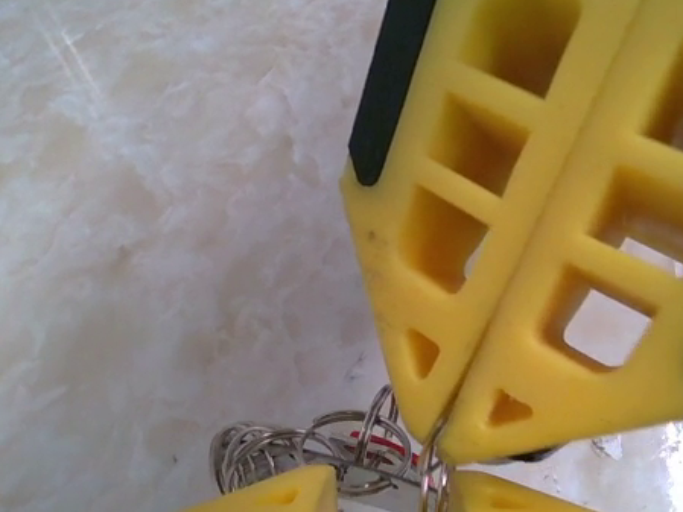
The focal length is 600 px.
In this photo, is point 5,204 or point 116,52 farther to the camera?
point 116,52

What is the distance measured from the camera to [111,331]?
1.029ft

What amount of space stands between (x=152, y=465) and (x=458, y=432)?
228 mm

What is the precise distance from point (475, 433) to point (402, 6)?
51 millimetres

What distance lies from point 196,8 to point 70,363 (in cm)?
31.3

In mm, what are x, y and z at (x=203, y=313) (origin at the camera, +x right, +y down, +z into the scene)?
(-70, 30, 312)

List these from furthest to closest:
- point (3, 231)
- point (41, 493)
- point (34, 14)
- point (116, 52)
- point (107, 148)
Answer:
point (34, 14) > point (116, 52) > point (107, 148) > point (3, 231) > point (41, 493)

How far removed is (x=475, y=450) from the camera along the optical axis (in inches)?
2.85

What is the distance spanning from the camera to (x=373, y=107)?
7.3 centimetres

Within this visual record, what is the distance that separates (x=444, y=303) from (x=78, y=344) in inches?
11.20

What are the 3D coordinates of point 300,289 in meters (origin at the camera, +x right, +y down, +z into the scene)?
(-0.021, 0.018, 0.312)

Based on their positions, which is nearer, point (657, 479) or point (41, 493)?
point (657, 479)

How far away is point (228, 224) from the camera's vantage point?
347 mm

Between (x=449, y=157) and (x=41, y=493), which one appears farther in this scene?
(x=41, y=493)

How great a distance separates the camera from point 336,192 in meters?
0.349

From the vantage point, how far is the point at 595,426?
62 mm

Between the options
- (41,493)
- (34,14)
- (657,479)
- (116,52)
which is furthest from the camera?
(34,14)

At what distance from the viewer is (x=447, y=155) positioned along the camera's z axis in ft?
0.234

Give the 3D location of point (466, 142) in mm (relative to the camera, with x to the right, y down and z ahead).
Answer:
(15, -14, 72)

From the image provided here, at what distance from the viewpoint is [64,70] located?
465mm

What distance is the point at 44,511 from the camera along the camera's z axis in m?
0.262

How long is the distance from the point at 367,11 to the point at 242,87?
11.7 centimetres

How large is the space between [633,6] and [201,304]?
285mm
